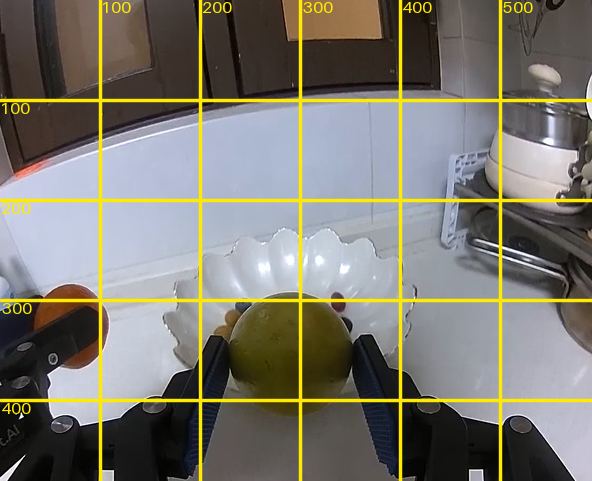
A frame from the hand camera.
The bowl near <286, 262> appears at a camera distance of 18.5in.
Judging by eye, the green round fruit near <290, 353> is 4.1in from the camera.
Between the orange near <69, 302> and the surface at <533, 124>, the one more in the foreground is the orange near <69, 302>.
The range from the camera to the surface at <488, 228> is 19.3in.
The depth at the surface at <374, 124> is 17.9in.
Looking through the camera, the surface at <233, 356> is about 4.4in away.
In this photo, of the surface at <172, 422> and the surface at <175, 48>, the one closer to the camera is the surface at <172, 422>.
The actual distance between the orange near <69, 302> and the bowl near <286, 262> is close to 13.9in.
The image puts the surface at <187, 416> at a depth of 2.8in.
